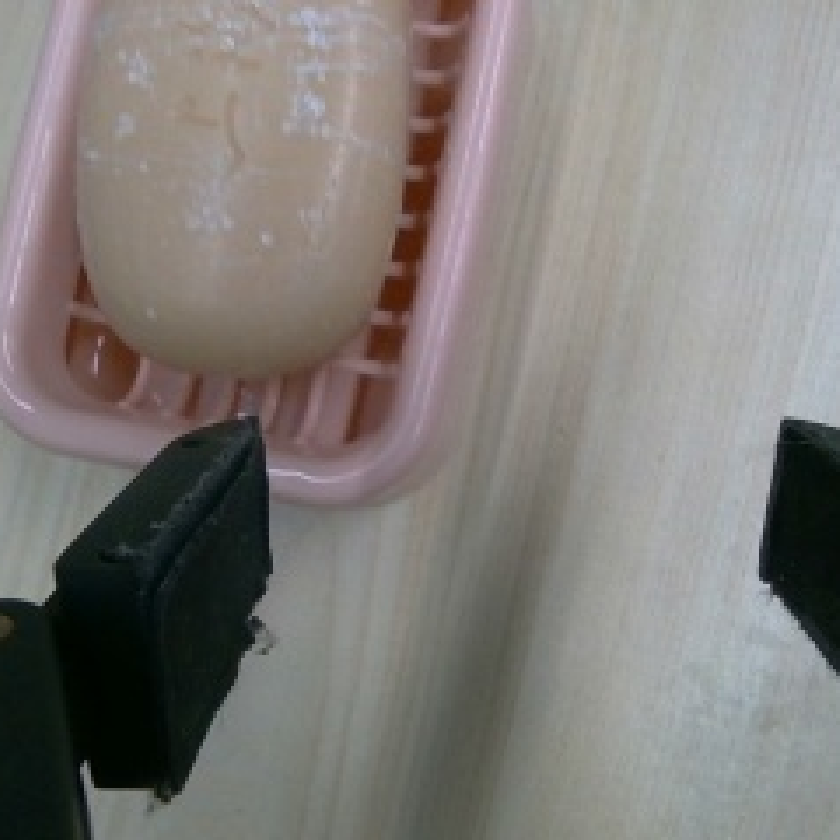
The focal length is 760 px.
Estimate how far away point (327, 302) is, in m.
0.13
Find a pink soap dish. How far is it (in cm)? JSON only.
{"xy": [344, 463], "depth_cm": 13.0}
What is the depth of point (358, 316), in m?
0.13
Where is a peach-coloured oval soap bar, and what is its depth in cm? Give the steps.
Position in the image: (243, 117)
Opposite edges: (78, 189), (400, 189)
Apparent size = 400 − 78 = 322 px
Physical size ≈ 5.4 cm
Distance = focal length × physical size ÷ apparent size = 760 × 5.4 ÷ 322 = 12.7 cm
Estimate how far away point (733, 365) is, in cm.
15.9
